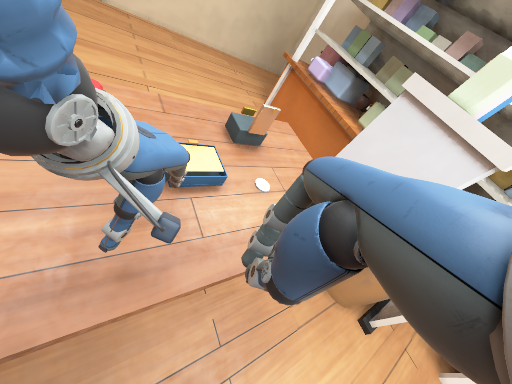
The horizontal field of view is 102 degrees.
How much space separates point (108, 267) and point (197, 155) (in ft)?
1.12

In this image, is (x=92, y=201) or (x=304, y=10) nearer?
(x=92, y=201)

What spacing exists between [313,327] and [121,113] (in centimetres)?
158.0

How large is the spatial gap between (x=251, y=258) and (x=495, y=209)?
0.700ft

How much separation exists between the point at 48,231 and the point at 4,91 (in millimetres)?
396

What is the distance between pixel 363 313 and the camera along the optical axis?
162.4cm

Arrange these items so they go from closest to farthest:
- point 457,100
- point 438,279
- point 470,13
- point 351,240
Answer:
point 438,279 → point 351,240 → point 457,100 → point 470,13

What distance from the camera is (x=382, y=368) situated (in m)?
1.42

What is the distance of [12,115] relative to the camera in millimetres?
103

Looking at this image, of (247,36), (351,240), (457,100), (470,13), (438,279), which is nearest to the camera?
(438,279)

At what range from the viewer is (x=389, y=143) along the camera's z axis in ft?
3.13

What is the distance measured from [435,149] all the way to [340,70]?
188.5 cm

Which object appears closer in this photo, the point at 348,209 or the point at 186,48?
the point at 348,209

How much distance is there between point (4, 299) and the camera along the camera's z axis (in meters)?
0.30

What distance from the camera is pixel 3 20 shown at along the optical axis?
76 mm

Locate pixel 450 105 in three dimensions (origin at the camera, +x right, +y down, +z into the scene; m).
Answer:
(0.730, -0.325, 0.774)

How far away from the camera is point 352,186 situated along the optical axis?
0.12 meters

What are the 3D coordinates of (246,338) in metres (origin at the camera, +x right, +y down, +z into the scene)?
(-0.051, 0.793, 1.115)

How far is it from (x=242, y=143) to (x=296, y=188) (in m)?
0.67

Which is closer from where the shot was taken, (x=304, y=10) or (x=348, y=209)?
(x=348, y=209)

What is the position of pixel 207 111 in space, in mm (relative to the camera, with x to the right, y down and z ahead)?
(-202, -335, 858)

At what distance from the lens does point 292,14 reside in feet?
11.51

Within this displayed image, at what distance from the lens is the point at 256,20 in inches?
132.50
